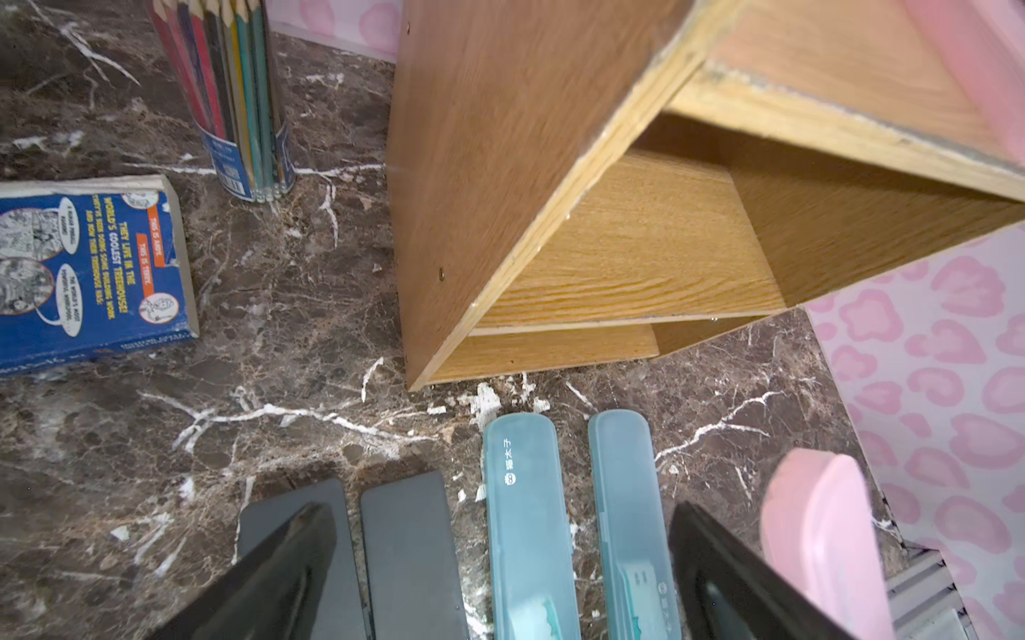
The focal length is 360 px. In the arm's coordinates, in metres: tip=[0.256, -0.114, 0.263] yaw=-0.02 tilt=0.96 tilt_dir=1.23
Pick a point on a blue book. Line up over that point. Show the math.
Blue book: at (94, 258)
Spot straight below the gripper: (385, 501)
Error right in the picture ≈ -0.228 m
Error up in the picture ≈ 0.155 m
Picture right, in the arm's axes = (cos(yaw), sin(yaw)) = (cos(-0.02), sin(-0.02)) = (1.000, -0.020)
Picture up, in the arm's axes = (-sin(yaw), cos(yaw)) = (0.020, 1.000)
Move = error right × picture right + error up × picture up = -0.228 × (1.000, -0.020) + 0.155 × (0.020, 1.000) = (-0.225, 0.160) m
New position = tip + move = (0.256, -0.114) + (-0.225, 0.160) = (0.031, 0.046) m
Distance to move = √((-0.225)² + 0.160²) = 0.276 m
Lined up to begin with (within 0.02 m)? 0.276 ≥ 0.02, so no
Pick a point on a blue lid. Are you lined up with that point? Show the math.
Blue lid: at (528, 523)
Spot straight below the gripper: (385, 501)
Error right in the picture ≈ 0.129 m
Error up in the picture ≈ -0.018 m
Picture right, in the arm's axes = (cos(yaw), sin(yaw)) = (cos(-0.02), sin(-0.02)) = (1.000, -0.020)
Picture up, in the arm's axes = (-sin(yaw), cos(yaw)) = (0.020, 1.000)
Move = error right × picture right + error up × picture up = 0.129 × (1.000, -0.020) + (-0.018) × (0.020, 1.000) = (0.129, -0.021) m
New position = tip + move = (0.256, -0.114) + (0.129, -0.021) = (0.385, -0.135) m
Distance to move = √(0.129² + (-0.021)²) = 0.131 m
Lined up (within 0.02 m)? 0.131 ≥ 0.02, so no
